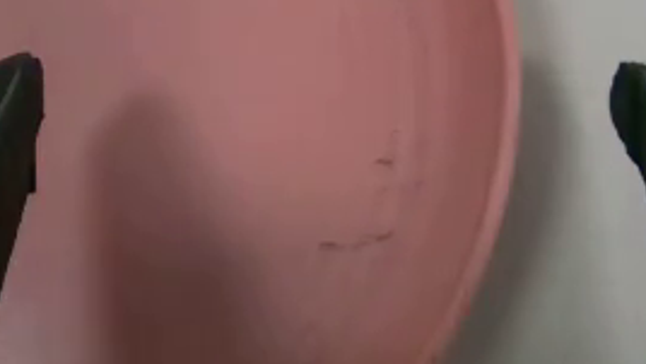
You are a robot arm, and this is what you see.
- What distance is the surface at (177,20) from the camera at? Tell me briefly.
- I'd say 17.0 centimetres.
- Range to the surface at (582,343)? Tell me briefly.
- 15.8 centimetres or so.
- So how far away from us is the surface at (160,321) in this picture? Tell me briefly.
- The depth is 15.4 centimetres.
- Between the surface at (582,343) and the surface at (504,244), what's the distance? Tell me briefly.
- They're about 2.3 centimetres apart.
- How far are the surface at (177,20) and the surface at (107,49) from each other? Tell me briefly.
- The distance is about 1.7 centimetres.
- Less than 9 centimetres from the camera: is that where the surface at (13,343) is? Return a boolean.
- False
